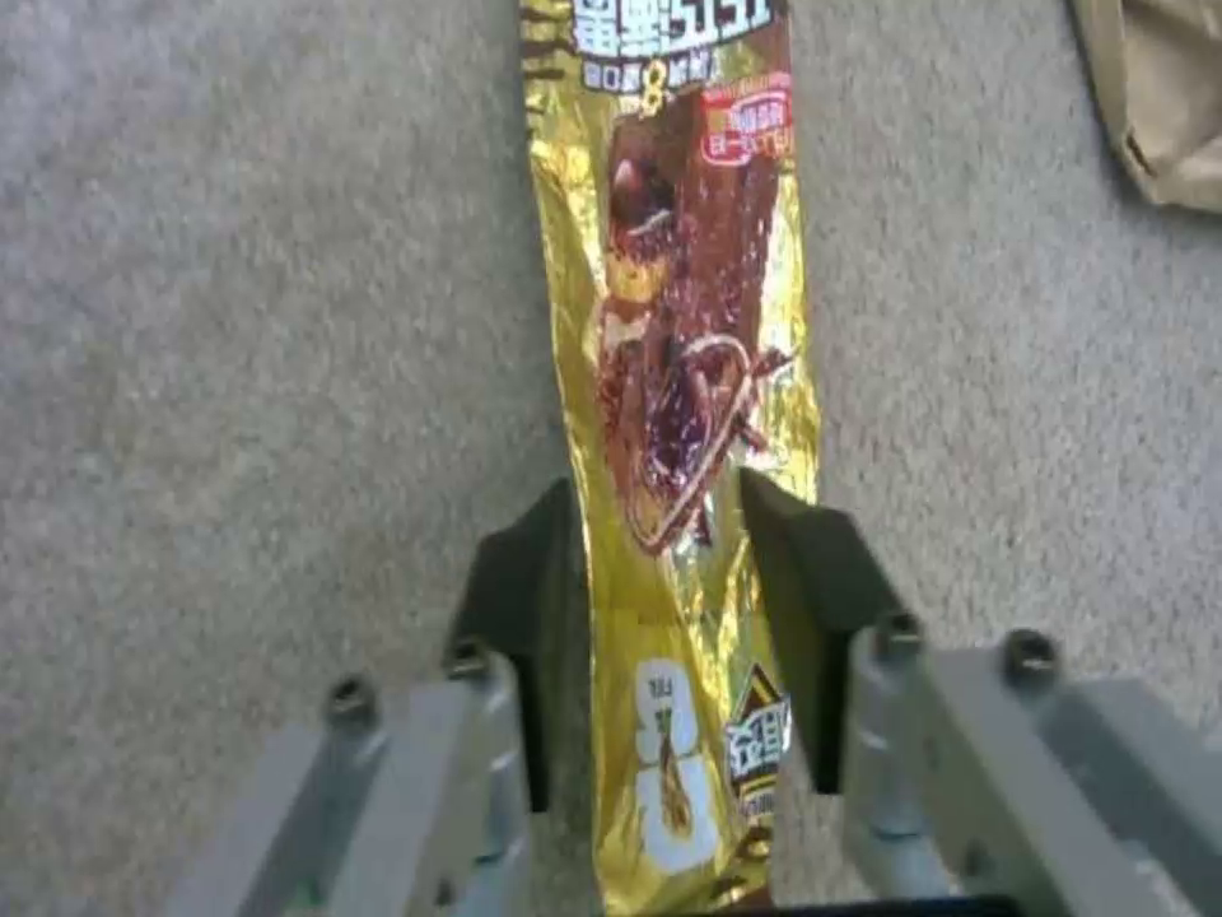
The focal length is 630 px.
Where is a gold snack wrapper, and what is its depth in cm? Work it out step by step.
Location: (682, 383)
Opposite edges: (570, 459), (817, 440)
Size in the image = √((817 - 570)² + (459 - 440)²) = 248 px
Real size ≈ 6.1 cm
Depth = focal length · real size / size in the image = 630 · 6.1 / 248 = 15.5 cm
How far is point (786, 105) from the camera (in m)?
0.162
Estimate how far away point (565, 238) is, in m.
0.150
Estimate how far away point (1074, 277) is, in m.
0.197
